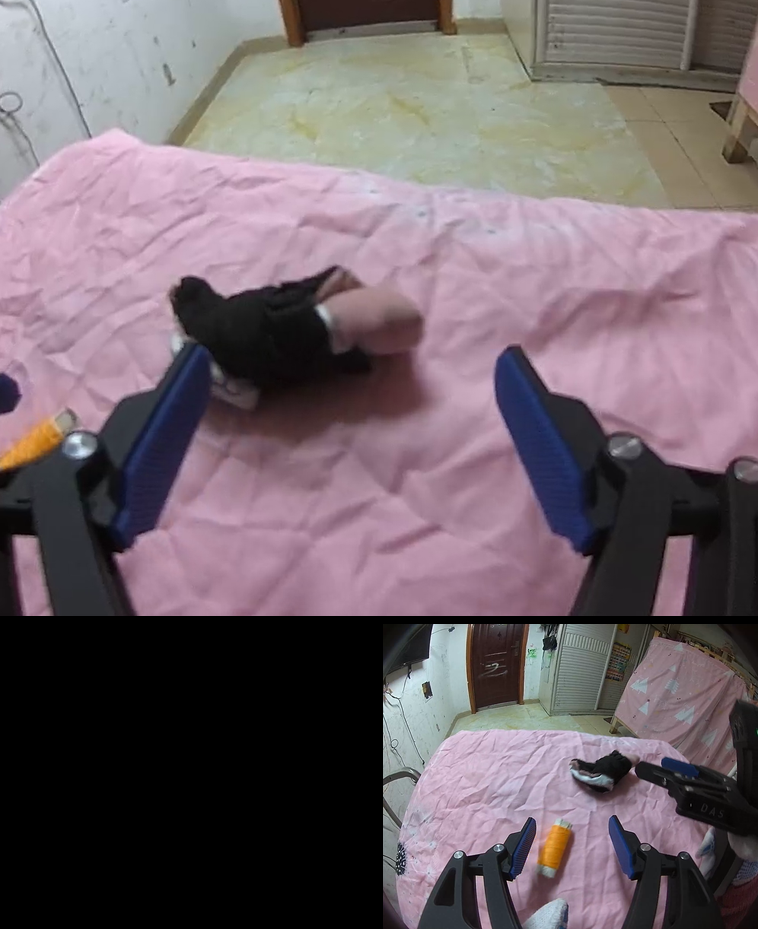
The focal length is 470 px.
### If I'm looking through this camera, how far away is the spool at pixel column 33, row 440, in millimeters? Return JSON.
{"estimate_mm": 151}

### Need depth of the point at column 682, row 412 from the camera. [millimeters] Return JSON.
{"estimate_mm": 142}

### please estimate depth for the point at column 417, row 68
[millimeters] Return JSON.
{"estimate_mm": 1889}

